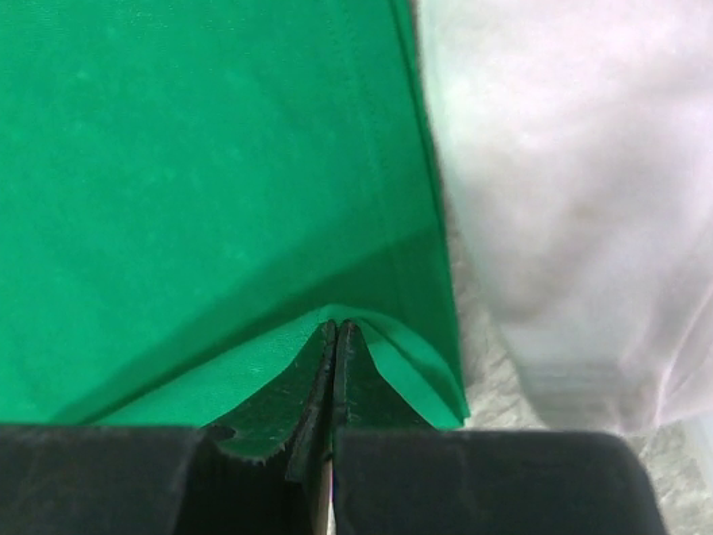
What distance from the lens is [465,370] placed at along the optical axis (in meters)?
0.220

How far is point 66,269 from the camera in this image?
0.641ft

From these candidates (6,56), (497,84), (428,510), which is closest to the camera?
(428,510)

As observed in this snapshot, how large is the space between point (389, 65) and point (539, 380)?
126mm

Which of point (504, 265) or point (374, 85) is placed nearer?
point (504, 265)

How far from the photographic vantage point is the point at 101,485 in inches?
1.25

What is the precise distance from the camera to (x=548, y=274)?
0.075 metres

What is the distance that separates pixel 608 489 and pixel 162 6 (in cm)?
18.2

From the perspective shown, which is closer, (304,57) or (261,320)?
(304,57)

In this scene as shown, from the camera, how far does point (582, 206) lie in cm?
6.9

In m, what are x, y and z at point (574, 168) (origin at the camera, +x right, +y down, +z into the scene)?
(0.027, -0.012, 0.066)

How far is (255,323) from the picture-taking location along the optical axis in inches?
8.11

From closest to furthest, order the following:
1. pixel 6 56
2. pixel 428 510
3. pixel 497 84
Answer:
pixel 428 510
pixel 497 84
pixel 6 56

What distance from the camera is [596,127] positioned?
0.062m

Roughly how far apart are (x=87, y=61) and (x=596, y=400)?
17.7 cm

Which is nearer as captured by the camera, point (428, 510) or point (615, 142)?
point (428, 510)

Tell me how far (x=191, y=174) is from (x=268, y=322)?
0.062 meters

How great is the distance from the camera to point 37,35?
0.168m

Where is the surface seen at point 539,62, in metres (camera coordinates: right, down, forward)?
(0.020, -0.022, 0.058)

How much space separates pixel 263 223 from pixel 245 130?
3.3cm

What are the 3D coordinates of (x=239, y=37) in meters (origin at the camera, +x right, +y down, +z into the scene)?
(-0.038, -0.074, 0.170)

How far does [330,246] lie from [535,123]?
0.138m

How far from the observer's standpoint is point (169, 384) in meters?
0.213
